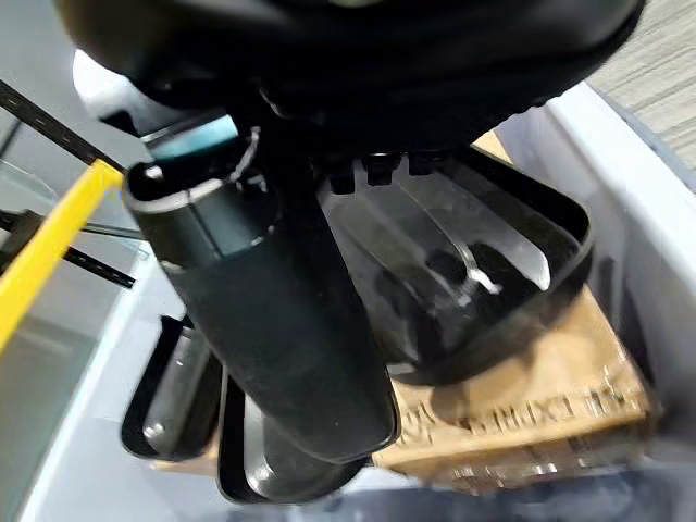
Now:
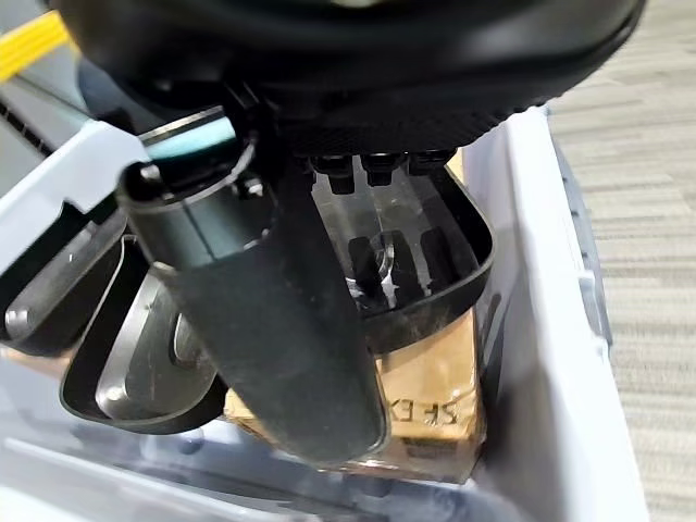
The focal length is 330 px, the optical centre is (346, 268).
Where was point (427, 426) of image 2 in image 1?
[593, 417]
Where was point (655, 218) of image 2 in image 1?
out of view
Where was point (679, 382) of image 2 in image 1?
out of view
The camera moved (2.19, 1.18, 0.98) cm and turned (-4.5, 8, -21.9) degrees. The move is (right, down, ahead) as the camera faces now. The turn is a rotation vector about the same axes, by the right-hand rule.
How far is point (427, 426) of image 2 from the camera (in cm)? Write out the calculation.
Match in image 1: (593, 417)
Lens distortion: small
With the camera's turn undone = (593, 417) rotated by (4.5, -8, 21.9) degrees = (463, 441)
Disparity in x = 463 − 427 = 36 px
Pixels from centre = 463 − 346 = 117 px
Depth = (focal length × move right − pixels from centre × move ahead) ÷ disparity = (330 × 2.19 − 117 × 0.98) ÷ 36 = (722.7 − 114.66) ÷ 36 = 608.04 ÷ 36 = 16.9 cm
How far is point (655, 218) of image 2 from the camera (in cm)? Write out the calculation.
Match in image 1: out of view, so can't triangulate
Depth by eye ≈ 74.5 cm
